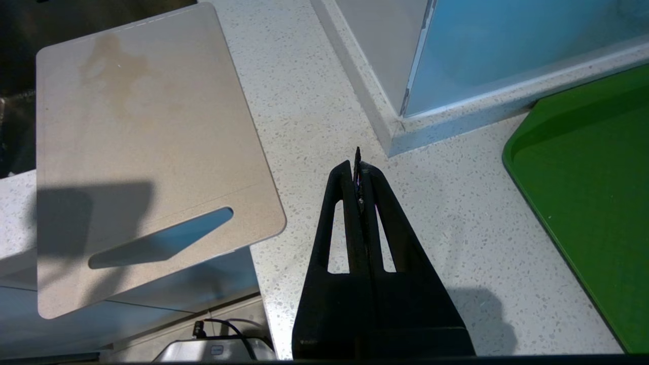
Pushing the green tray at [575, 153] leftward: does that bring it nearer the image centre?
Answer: yes
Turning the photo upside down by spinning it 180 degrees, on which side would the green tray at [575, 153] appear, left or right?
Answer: left
